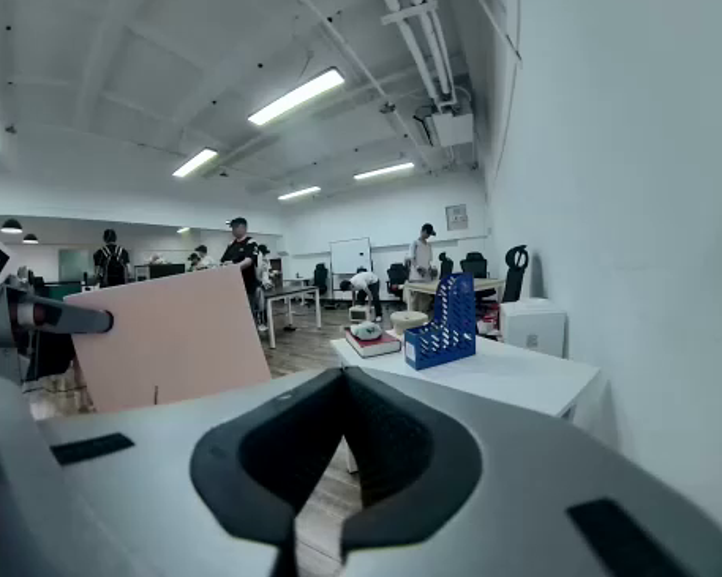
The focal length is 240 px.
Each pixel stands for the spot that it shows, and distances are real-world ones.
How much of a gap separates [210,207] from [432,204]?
5.579 m

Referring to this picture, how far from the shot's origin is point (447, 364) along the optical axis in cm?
87.4

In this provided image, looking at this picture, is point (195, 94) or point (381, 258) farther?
point (381, 258)

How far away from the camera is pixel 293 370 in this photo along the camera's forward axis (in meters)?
2.604

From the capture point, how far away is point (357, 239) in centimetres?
627.9

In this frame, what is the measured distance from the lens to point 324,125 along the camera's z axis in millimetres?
3524

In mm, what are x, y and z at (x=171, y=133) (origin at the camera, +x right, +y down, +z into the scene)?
(-3528, -2759, 3030)

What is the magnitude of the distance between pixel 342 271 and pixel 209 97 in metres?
5.092

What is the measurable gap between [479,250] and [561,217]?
4.692m

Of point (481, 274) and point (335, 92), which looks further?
point (481, 274)

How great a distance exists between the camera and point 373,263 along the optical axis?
20.687 ft

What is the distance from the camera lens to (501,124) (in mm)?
1693

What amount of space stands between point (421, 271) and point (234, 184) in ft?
17.415

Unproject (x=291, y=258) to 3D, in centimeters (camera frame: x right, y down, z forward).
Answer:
(-216.4, -90.6, 716.0)

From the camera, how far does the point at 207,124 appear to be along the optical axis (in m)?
3.046

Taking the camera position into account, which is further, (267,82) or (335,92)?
(335,92)

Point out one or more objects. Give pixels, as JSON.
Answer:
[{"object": "file holder", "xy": [444, 321]}, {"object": "folder", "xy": [168, 339]}]

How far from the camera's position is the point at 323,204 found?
6525 mm
